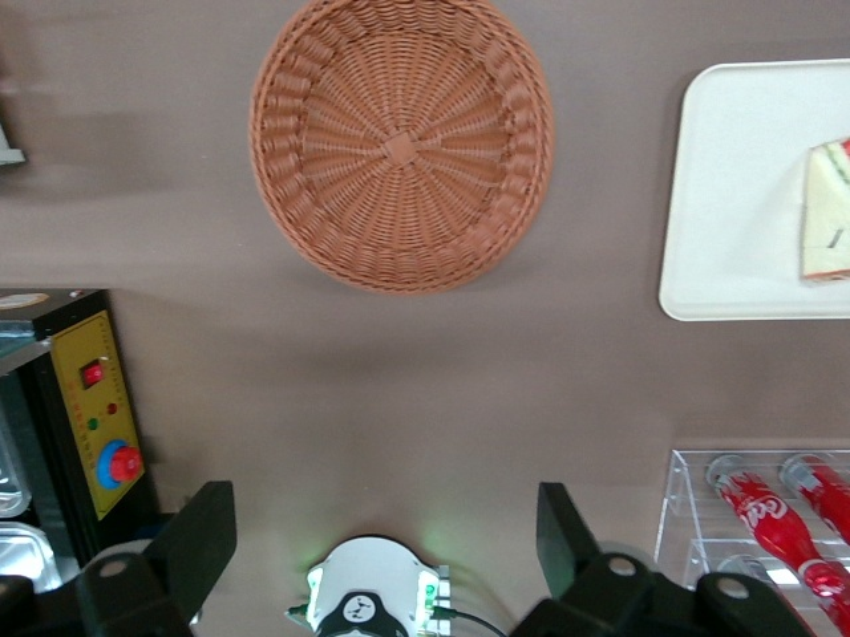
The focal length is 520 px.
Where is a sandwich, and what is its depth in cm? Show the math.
Pixel: (826, 211)
Edges: (825, 143), (825, 279)
Size in pixels = 279 − 143 = 136 px
Physical size ≈ 14.2 cm
Distance = focal length × physical size ÷ size in pixels = 520 × 14.2 ÷ 136 = 54.3 cm
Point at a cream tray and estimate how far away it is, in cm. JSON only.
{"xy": [744, 201], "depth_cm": 54.6}
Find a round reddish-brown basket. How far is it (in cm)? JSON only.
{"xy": [400, 143], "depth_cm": 53.6}
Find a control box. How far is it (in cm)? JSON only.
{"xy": [93, 412], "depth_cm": 59.2}
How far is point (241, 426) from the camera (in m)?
0.674
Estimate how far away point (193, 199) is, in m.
0.575
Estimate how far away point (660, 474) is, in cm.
66.9
